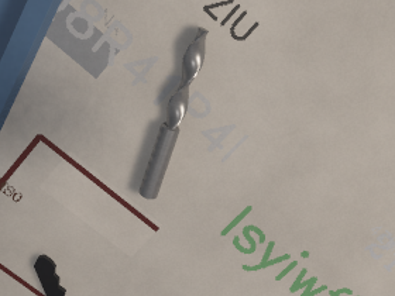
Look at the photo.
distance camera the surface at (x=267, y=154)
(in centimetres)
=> ~20.6 centimetres
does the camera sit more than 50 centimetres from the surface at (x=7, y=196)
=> no
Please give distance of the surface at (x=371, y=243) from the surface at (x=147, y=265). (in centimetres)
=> ~9.0 centimetres
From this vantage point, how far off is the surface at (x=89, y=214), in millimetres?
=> ~218 millimetres
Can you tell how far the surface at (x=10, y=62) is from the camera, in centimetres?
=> ~18.8 centimetres
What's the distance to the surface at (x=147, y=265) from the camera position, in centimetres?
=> ~22.4 centimetres
